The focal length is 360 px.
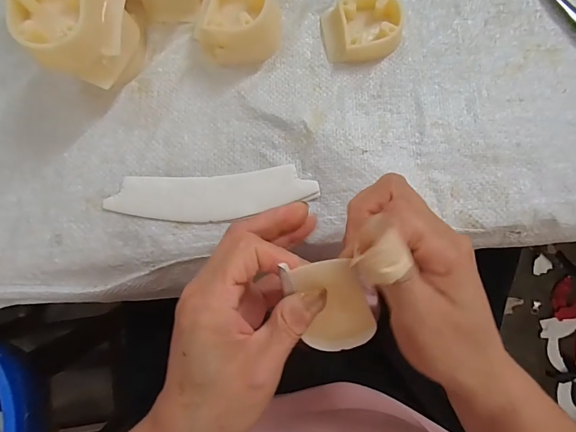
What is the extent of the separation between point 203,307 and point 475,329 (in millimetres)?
126

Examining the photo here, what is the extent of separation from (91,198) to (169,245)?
7.1cm

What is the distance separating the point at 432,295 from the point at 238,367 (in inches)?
3.74

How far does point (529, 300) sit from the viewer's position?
0.951 metres

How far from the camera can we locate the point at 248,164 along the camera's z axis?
10.87 inches

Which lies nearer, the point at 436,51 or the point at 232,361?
the point at 232,361

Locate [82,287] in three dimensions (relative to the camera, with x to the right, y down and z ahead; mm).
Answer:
(-157, 54, 280)

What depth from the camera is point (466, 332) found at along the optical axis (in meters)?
0.164

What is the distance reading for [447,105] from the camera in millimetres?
277

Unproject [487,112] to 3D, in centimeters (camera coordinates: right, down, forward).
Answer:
(15.8, -8.3, 27.5)

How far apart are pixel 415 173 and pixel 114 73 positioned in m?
0.237

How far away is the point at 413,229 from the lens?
0.167 meters

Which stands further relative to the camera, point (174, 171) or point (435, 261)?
point (174, 171)

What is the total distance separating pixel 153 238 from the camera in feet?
0.890

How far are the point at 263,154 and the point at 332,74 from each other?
8.7 centimetres

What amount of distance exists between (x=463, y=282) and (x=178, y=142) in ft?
0.721

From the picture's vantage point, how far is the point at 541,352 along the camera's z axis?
94.0 centimetres

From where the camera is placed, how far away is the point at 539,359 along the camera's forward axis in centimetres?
94.5

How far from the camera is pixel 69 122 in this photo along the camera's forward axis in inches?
10.99

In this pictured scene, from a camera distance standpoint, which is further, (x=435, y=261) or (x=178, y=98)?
(x=178, y=98)

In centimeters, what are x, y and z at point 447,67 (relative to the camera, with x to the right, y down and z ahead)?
(12.9, -12.0, 28.0)
